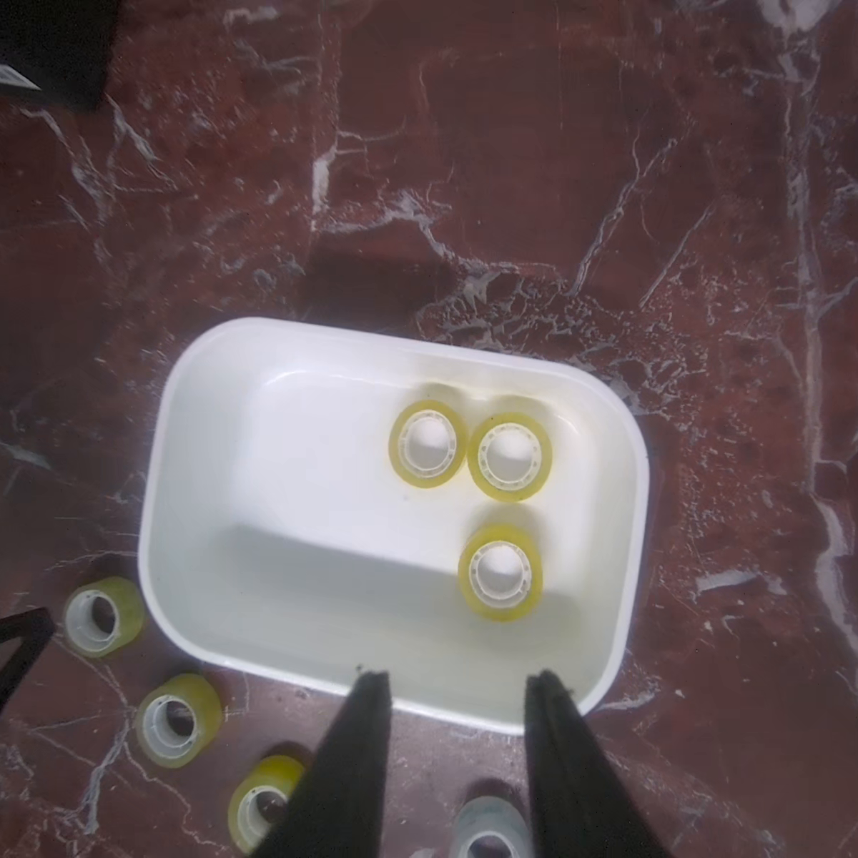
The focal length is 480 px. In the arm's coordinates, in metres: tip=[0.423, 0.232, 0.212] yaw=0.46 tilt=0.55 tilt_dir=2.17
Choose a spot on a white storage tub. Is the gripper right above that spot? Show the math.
White storage tub: pixel (297, 555)
Where the gripper would land: (483, 544)
Error right in the picture ≈ -0.117 m
Error up in the picture ≈ -0.013 m
Picture right, in the arm's axes = (cos(yaw), sin(yaw)) = (cos(0.46), sin(0.46)) = (0.896, 0.444)
Picture up, in the arm's axes = (-sin(yaw), cos(yaw)) = (-0.444, 0.896)
Move = error right × picture right + error up × picture up = -0.117 × (0.896, 0.444) + (-0.013) × (-0.444, 0.896) = (-0.099, -0.064) m
Goal = tip + move = (0.423, 0.232) + (-0.099, -0.064) = (0.324, 0.168) m
Length of the move = √((-0.099)² + (-0.064)²) = 0.118 m
Lined up (within 0.02 m)? 0.118 ≥ 0.02, so no
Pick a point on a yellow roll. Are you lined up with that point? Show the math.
Yellow roll: pixel (168, 746)
Where the gripper would land: (483, 544)
Error right in the picture ≈ -0.195 m
Error up in the picture ≈ -0.122 m
Picture right, in the arm's axes = (cos(yaw), sin(yaw)) = (cos(0.46), sin(0.46)) = (0.896, 0.444)
Picture up, in the arm's axes = (-sin(yaw), cos(yaw)) = (-0.444, 0.896)
Move = error right × picture right + error up × picture up = -0.195 × (0.896, 0.444) + (-0.122) × (-0.444, 0.896) = (-0.121, -0.196) m
Goal = tip + move = (0.423, 0.232) + (-0.121, -0.196) = (0.302, 0.036) m
Length of the move = √((-0.121)² + (-0.196)²) = 0.230 m
Lined up (within 0.02 m)? 0.230 ≥ 0.02, so no
